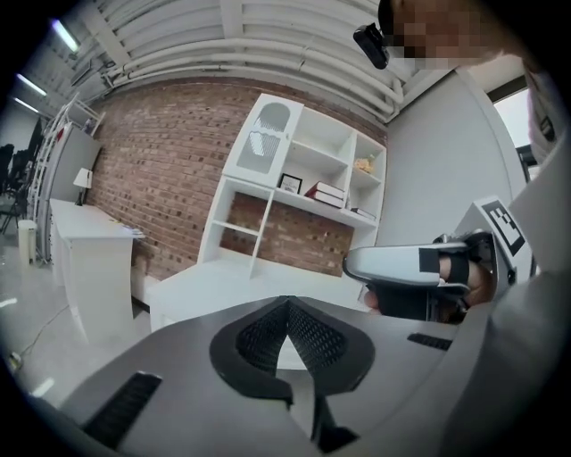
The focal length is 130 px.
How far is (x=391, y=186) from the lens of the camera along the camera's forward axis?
109.2 cm

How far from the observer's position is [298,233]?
103.0 centimetres

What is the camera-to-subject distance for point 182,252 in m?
0.907

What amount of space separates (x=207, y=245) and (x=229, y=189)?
13.89 inches

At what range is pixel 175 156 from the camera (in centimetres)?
88.7

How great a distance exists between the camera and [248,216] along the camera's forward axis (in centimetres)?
97.4

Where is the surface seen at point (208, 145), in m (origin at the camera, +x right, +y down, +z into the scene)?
(-0.647, -0.695, 0.931)

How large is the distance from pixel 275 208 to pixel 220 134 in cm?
80.8

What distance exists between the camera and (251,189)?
757 mm

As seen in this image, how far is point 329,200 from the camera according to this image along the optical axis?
71.7cm

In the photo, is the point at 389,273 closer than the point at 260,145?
Yes

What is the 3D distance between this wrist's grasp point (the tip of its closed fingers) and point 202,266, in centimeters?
71.8

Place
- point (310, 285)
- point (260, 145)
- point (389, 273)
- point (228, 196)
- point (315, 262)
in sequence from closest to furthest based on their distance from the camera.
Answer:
point (389, 273), point (260, 145), point (228, 196), point (310, 285), point (315, 262)

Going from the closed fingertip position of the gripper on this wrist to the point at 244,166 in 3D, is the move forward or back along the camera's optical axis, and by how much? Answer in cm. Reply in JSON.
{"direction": "forward", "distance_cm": 55.6}

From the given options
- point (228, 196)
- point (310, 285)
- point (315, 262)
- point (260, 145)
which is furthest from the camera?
point (315, 262)

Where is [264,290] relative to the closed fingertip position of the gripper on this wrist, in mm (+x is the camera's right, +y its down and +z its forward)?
(-111, 245, 504)

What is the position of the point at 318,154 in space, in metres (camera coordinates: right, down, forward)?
(0.202, -0.465, 0.770)

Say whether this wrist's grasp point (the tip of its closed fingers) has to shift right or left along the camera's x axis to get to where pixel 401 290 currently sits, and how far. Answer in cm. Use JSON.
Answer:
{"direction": "right", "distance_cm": 8.5}

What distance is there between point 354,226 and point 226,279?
3.246ft

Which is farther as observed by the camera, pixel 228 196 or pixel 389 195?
pixel 389 195

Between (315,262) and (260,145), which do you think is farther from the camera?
(315,262)

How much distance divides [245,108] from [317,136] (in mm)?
721

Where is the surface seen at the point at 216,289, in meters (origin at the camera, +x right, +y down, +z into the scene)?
(-0.284, 0.248, 0.488)

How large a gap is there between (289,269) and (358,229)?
61.1cm

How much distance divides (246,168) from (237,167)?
0.048 meters

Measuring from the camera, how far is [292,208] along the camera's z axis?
102.2 cm

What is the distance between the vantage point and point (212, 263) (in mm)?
721
